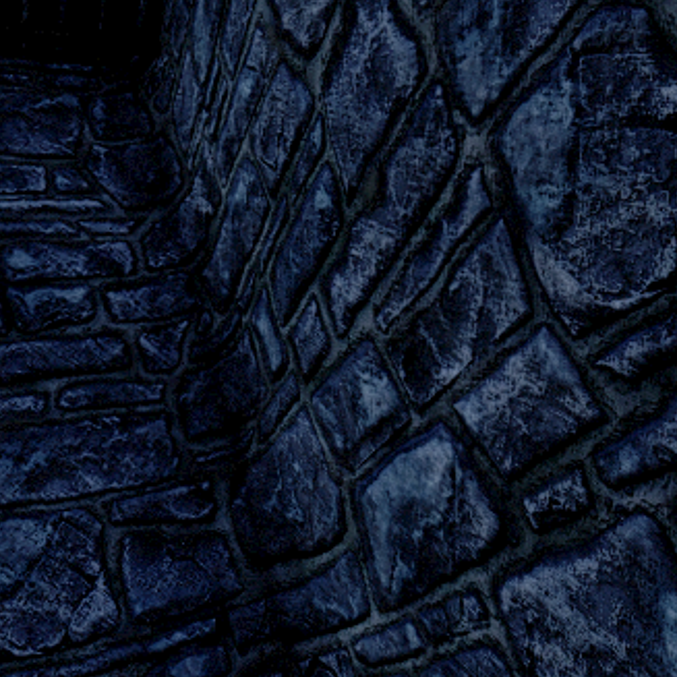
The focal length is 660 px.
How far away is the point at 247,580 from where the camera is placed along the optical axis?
171 inches

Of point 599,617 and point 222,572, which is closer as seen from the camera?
point 599,617

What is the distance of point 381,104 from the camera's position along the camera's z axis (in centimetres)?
288

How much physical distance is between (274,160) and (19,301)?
7.41 feet

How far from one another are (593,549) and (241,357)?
310cm

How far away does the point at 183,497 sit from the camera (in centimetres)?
453

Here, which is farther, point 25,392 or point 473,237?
point 25,392

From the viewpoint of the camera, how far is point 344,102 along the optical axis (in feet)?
10.3

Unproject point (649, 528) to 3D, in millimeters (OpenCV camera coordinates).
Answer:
(887, 541, 1900)

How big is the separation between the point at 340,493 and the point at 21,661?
201cm

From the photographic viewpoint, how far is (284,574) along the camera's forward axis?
13.9ft

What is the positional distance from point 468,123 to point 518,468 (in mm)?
1258

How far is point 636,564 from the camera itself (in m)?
1.95

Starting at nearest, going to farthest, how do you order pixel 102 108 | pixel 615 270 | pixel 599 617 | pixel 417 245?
pixel 615 270 < pixel 599 617 < pixel 417 245 < pixel 102 108

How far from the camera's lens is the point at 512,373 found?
2327 mm

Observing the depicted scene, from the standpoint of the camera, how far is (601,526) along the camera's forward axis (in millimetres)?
2051

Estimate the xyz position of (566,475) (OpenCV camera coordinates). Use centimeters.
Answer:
(74, 44, 215)

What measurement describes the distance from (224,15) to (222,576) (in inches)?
147

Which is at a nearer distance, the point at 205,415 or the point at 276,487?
the point at 276,487

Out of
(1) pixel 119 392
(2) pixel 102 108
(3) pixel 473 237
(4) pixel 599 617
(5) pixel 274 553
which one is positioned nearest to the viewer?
(4) pixel 599 617

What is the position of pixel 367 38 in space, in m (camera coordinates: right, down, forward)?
(0.13, -1.35, 2.93)

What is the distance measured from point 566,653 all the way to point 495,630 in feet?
1.17

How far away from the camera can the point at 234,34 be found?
430cm
